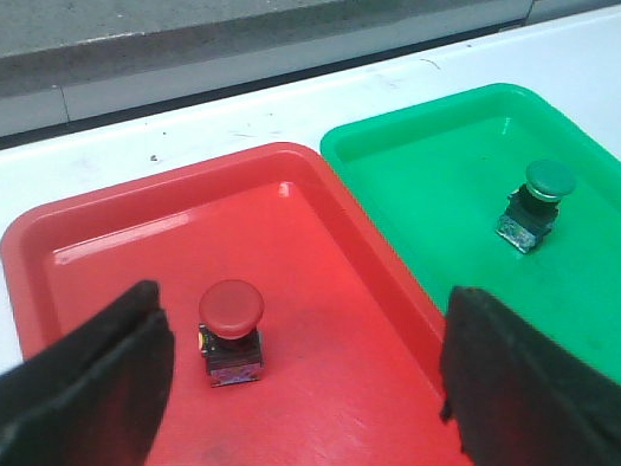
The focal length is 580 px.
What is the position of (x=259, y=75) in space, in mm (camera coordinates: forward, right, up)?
(612, -55, 169)

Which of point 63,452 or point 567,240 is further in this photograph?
point 567,240

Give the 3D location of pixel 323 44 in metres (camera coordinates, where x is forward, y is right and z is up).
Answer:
(0.619, 0.014, 0.205)

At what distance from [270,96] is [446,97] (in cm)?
18.5

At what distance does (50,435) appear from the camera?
0.072 metres

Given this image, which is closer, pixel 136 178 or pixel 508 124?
pixel 136 178

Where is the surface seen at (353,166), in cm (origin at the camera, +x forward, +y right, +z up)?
(54.8, 4.1, 6.4)

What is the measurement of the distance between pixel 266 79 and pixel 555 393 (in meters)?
0.581

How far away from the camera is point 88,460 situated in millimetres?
83

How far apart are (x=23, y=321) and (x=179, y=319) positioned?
10.0cm

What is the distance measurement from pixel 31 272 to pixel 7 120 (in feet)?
0.576

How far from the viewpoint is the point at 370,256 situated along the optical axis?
44.8 cm

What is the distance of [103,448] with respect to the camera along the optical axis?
87 millimetres

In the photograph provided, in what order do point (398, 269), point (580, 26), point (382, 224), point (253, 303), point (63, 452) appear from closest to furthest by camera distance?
1. point (63, 452)
2. point (253, 303)
3. point (398, 269)
4. point (382, 224)
5. point (580, 26)

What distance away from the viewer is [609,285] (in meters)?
0.483

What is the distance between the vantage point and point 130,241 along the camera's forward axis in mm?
467

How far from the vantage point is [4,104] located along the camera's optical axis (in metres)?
0.496

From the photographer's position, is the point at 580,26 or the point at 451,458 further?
the point at 580,26

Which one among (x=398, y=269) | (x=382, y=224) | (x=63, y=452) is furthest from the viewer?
(x=382, y=224)

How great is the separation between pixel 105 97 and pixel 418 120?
0.301 m

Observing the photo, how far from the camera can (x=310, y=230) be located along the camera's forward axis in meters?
0.491

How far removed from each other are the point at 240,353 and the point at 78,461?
0.297m

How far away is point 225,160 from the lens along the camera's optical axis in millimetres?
497
